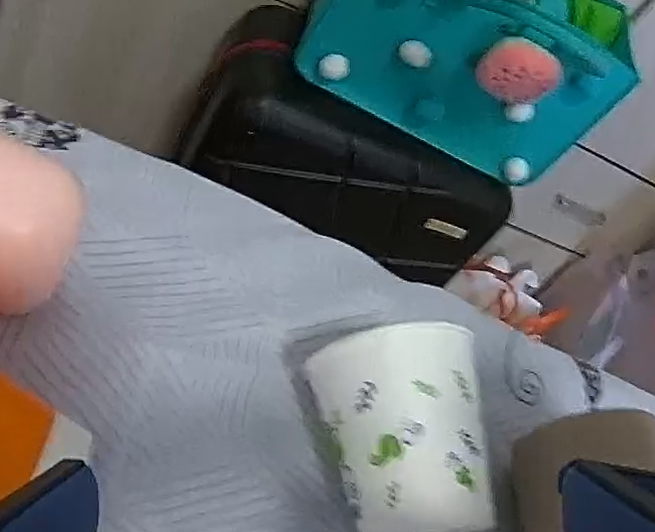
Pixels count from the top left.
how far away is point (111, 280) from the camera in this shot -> 30.0cm.
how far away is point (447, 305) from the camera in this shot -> 39.7cm.
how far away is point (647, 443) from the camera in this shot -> 30.6cm.
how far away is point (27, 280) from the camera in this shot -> 24.9cm.
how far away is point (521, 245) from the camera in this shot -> 117.8cm.
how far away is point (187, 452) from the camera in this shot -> 27.7cm.
